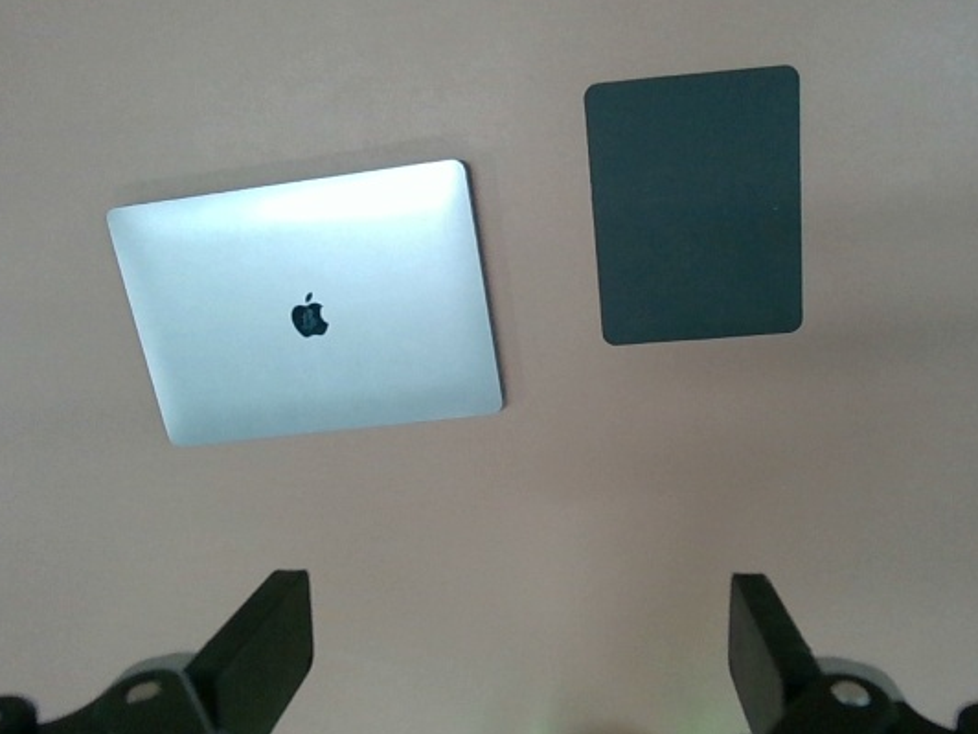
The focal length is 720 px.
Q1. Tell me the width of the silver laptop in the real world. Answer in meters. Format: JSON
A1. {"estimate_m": 0.211}

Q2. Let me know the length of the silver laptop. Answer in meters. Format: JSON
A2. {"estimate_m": 0.308}

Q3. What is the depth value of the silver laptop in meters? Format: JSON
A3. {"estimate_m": 0.594}

